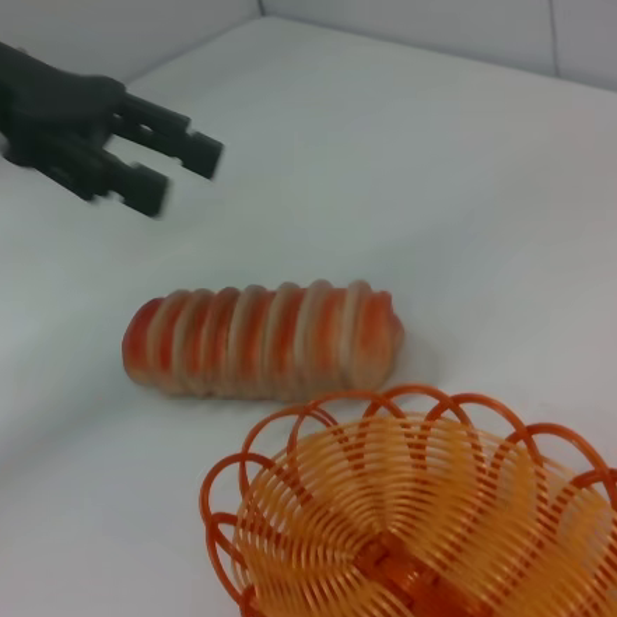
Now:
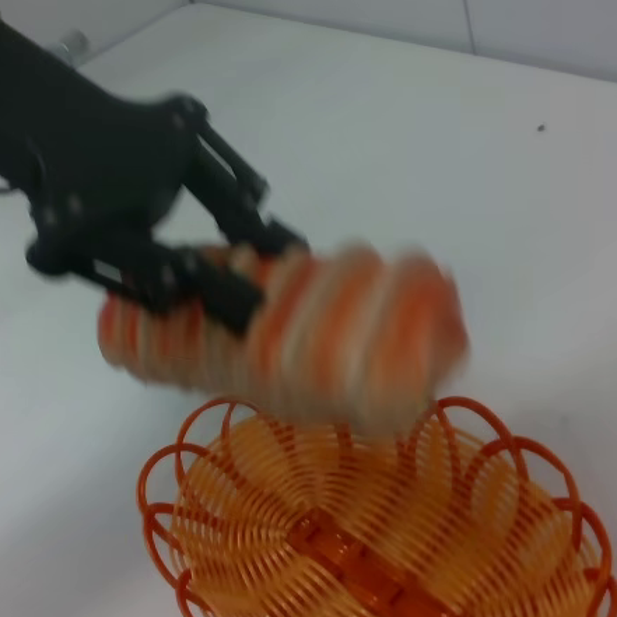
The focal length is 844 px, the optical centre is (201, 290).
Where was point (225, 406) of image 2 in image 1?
[294, 418]
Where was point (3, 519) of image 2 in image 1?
[61, 518]
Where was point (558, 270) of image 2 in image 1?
out of view
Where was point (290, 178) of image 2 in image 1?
[362, 192]
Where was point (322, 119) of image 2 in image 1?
[396, 135]
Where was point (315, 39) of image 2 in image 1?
[389, 56]
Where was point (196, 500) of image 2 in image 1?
[259, 513]
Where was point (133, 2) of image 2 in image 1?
[204, 12]
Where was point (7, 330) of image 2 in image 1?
[68, 329]
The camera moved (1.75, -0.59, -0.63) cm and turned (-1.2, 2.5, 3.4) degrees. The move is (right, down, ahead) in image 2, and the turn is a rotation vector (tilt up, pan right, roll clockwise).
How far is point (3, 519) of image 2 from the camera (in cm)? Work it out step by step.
In image 1: (61, 518)
Lens distortion: small
Corrected for the turn = (61, 518) rotated by (1.2, -2.5, -3.4) degrees = (37, 510)
Disparity in x = 37 − 3 = 34 px
Pixels from centre = 37 − 201 = -164 px
Depth = (focal length × move right − pixels from centre × move ahead) ÷ disparity = (844 × 1.75 − (-164) × (-0.63)) ÷ 34 = (1477 − 103.32) ÷ 34 = 1373.68 ÷ 34 = 40.4 cm
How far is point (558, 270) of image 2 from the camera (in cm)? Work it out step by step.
In image 1: out of view, so can't triangulate
Estimated depth ≈ 39.6 cm
